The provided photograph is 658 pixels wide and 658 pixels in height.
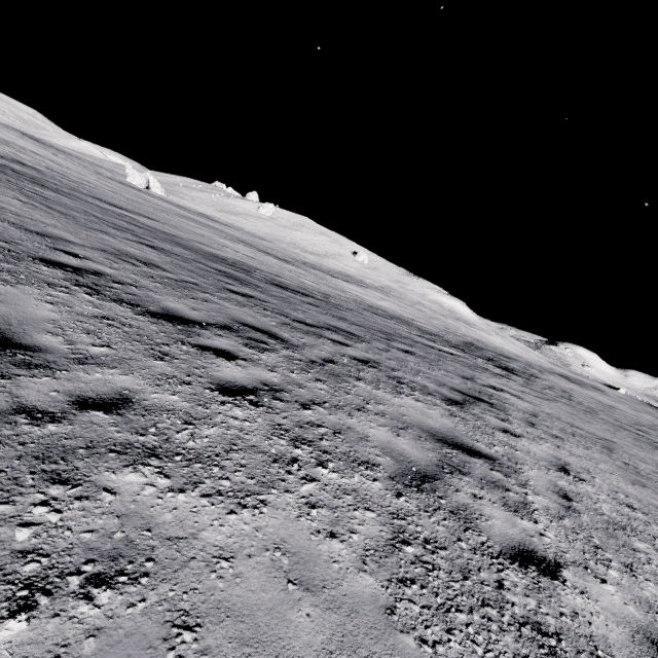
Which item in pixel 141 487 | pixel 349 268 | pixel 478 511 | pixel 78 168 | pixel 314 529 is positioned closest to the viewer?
pixel 141 487

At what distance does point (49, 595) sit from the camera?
1.37 metres

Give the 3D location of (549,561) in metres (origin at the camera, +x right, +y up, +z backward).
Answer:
(2.03, -2.14, -3.02)

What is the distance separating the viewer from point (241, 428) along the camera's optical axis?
3.07 metres

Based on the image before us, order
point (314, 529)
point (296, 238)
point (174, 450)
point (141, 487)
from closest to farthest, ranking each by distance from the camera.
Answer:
point (141, 487) < point (314, 529) < point (174, 450) < point (296, 238)

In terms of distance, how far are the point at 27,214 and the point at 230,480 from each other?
9.32 metres

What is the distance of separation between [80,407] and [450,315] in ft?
214

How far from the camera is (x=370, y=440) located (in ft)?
12.8

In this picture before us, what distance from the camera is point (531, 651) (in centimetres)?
205

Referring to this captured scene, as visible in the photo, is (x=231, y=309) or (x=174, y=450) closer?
(x=174, y=450)

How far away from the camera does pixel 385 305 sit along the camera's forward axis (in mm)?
30734

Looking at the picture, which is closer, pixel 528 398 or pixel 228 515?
pixel 228 515

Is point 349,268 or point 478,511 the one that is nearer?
point 478,511

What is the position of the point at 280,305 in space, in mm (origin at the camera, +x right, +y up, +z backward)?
(-1459, 691, -9828)

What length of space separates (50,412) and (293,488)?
5.97 ft

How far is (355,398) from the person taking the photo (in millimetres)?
5004

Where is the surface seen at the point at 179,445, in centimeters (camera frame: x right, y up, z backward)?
(-114, -89, -252)

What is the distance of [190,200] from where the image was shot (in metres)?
60.6

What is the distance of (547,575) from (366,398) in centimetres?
289

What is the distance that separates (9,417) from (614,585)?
16.9 feet

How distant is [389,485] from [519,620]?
126 cm

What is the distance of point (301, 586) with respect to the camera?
6.06 ft

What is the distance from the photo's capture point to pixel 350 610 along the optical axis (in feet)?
6.00
